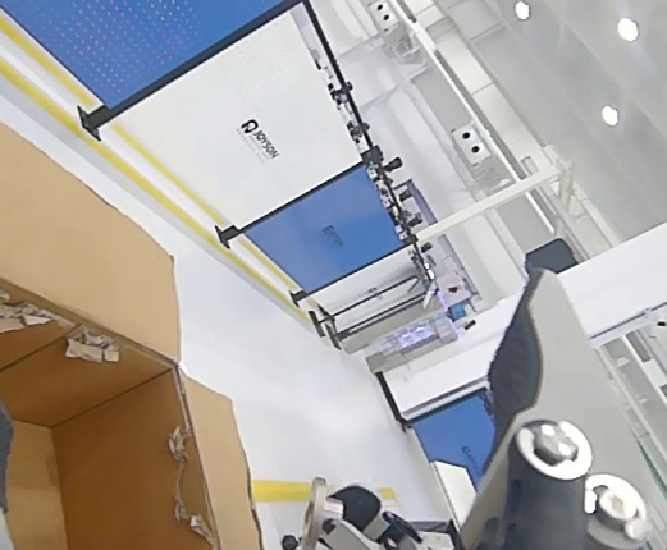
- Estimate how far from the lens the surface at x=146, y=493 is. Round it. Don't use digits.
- Fifty-four centimetres
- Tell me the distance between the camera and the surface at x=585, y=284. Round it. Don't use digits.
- Six hundred ninety-eight centimetres
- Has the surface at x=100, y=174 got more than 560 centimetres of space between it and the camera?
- Nope
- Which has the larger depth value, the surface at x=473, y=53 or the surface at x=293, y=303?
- The surface at x=473, y=53
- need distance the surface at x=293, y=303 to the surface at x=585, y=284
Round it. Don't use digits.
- Three hundred fifty-two centimetres
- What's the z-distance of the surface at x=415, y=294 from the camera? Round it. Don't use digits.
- Six hundred eleven centimetres
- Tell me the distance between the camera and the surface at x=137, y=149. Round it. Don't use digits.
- Two hundred ninety-nine centimetres
